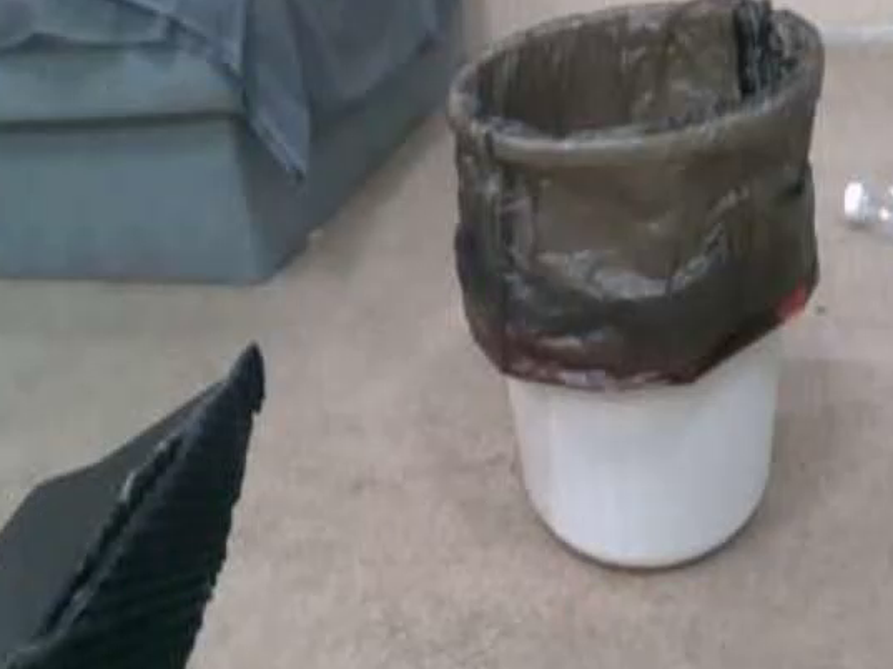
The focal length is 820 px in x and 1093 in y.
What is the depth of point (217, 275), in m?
1.07
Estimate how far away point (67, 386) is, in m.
0.89
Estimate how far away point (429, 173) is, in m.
1.25
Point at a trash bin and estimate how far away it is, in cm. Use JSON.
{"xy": [634, 248], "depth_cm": 48.7}
